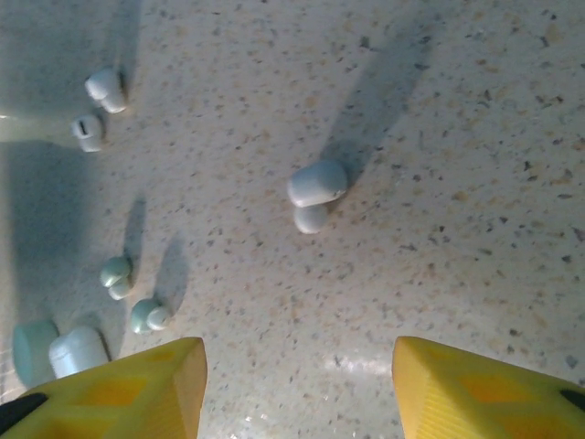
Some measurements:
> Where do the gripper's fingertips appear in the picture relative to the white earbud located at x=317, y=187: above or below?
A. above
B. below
B
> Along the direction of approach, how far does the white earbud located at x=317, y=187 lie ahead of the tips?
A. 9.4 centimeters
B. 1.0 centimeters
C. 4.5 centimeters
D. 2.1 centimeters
C
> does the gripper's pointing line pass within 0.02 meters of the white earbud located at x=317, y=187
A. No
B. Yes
A
